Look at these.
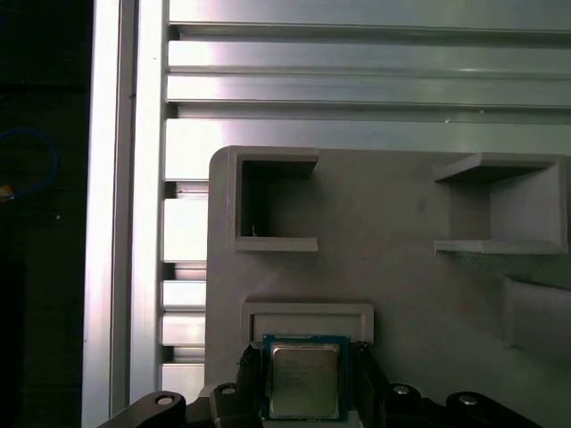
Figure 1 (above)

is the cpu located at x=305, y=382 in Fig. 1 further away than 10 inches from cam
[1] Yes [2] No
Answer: 2
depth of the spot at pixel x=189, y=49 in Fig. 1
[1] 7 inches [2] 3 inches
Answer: 1
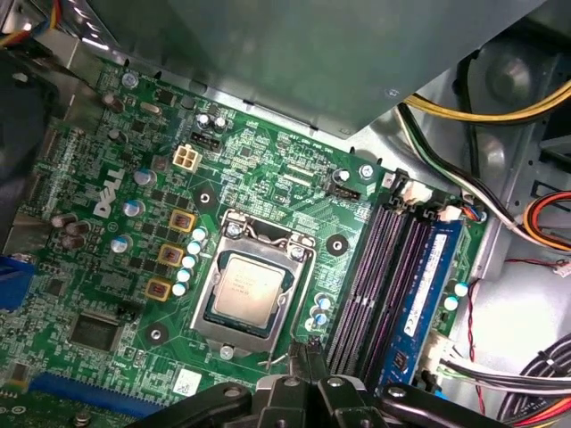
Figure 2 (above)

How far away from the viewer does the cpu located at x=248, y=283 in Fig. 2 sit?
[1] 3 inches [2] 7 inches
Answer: 2
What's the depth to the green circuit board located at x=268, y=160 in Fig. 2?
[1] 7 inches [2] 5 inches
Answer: 1
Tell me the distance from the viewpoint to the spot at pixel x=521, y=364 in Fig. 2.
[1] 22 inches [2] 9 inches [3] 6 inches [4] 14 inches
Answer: 2
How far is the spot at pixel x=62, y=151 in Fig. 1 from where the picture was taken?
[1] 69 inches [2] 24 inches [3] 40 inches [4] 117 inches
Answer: 3
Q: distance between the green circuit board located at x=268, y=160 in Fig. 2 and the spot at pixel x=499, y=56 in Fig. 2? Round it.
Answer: 6 inches
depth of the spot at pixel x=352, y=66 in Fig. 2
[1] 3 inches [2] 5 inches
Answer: 2
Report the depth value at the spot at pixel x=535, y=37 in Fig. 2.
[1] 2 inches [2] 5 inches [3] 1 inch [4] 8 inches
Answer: 4
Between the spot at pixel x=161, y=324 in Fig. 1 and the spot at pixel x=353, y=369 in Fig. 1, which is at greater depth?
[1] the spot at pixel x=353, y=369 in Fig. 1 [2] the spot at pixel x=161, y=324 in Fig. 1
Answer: 2
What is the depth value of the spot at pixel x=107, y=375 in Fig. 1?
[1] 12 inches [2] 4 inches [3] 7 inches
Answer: 3
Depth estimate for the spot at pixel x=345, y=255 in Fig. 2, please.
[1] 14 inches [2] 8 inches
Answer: 2
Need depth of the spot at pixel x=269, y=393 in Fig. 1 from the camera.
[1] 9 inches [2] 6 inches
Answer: 2
